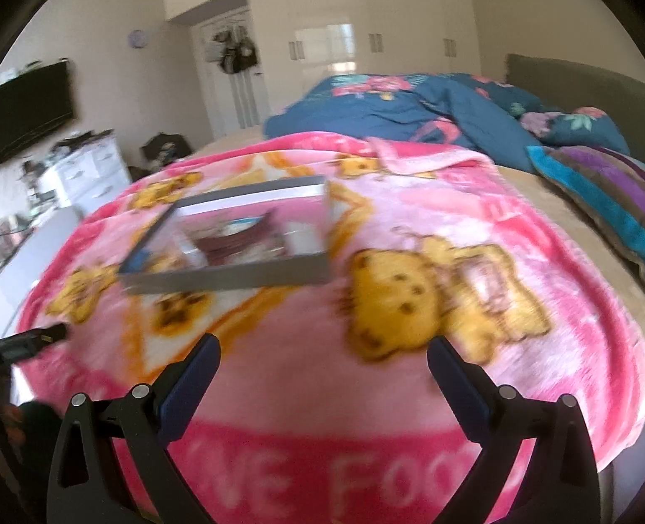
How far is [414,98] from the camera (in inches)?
20.58

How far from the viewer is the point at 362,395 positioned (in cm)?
16.3

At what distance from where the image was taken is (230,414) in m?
0.159

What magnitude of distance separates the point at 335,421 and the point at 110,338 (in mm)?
277

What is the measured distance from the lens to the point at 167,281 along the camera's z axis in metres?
0.268

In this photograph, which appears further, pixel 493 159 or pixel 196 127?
pixel 196 127

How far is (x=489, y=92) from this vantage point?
74.2cm

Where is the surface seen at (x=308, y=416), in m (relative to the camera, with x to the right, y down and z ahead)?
(-0.010, 0.107, 0.154)

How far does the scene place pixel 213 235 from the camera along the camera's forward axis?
0.322 m

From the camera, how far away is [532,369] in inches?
5.62

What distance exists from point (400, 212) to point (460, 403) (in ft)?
1.014

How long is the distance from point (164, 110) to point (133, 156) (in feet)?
2.410

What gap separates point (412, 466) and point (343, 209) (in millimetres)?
340

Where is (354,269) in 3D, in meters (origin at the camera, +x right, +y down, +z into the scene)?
(0.034, 0.008, 0.278)

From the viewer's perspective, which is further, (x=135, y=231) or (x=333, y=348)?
(x=135, y=231)

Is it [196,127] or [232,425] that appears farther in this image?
[196,127]

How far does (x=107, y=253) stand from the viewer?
39.5cm

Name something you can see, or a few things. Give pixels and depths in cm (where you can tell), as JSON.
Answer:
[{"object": "blue floral duvet", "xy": [410, 105], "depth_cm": 53.4}, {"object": "striped pillow", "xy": [610, 201]}, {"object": "TV", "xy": [29, 113]}, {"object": "box", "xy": [230, 278], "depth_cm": 26.4}]
